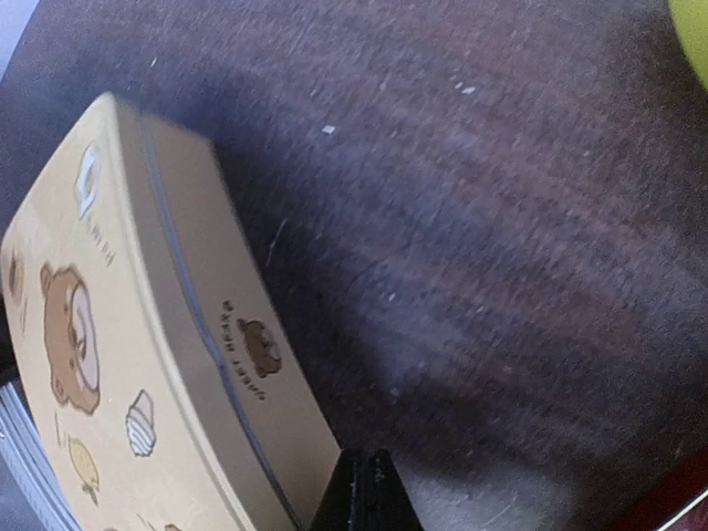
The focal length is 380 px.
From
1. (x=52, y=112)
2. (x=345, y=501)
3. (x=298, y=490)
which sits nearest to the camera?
(x=345, y=501)

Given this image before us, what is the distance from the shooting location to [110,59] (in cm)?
17.6

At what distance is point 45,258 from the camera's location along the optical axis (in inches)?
4.18

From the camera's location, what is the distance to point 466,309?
0.354 feet

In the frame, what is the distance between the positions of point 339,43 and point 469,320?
0.11m

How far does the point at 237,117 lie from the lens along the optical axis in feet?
0.45

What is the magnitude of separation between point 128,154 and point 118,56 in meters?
0.14

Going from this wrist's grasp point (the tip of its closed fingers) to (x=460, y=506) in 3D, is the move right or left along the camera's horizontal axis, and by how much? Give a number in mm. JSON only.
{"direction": "right", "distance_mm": 32}

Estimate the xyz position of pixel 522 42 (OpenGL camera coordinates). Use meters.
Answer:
(0.055, 0.074, -0.102)

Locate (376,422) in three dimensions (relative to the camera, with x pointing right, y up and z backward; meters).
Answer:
(0.006, -0.052, -0.116)

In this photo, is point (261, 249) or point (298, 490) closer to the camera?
point (298, 490)

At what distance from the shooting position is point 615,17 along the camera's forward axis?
0.09 m

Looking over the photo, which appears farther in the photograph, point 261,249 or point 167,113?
point 167,113

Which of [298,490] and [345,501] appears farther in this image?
[298,490]

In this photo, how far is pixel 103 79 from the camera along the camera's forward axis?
17.6 cm

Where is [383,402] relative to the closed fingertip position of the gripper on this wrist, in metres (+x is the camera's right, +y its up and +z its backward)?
(0.006, 0.010, -0.023)

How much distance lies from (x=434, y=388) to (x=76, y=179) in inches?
5.33

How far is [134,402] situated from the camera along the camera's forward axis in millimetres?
84

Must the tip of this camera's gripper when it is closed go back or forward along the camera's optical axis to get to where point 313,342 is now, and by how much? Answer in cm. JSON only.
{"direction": "forward", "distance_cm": 3.1}

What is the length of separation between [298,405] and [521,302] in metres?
0.07

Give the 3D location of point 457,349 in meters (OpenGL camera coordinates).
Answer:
(0.029, -0.026, -0.108)

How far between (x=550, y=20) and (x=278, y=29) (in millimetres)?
106

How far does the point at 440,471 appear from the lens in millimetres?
108

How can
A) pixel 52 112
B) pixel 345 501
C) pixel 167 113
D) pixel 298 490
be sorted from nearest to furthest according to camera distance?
pixel 345 501, pixel 298 490, pixel 167 113, pixel 52 112

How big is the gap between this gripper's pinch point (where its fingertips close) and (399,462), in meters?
0.03

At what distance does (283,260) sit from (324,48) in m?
0.08

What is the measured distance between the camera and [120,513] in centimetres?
9.0
